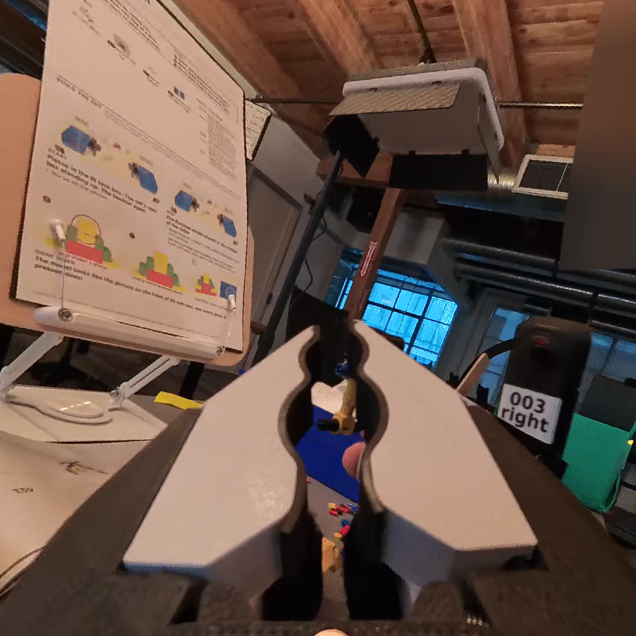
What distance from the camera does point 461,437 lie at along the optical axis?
8.3 centimetres

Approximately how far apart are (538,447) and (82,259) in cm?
44.0

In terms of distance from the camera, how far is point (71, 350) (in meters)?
2.510

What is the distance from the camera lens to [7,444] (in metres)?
0.355

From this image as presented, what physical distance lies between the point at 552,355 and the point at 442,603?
0.790ft

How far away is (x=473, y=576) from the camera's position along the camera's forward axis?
5.7 centimetres

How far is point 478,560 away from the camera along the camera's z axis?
5.9cm

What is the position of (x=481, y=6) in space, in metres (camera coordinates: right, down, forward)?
(1.024, -1.881, 2.773)

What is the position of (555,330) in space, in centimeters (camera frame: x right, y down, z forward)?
(15.0, 0.9, 25.5)

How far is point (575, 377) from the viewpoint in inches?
9.69

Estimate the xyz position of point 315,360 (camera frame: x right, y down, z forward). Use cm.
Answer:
(0.0, 1.3, 11.8)

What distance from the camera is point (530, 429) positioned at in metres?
0.257

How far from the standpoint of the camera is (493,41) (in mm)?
3034

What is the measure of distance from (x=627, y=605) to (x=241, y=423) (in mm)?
72

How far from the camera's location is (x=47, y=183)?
430mm
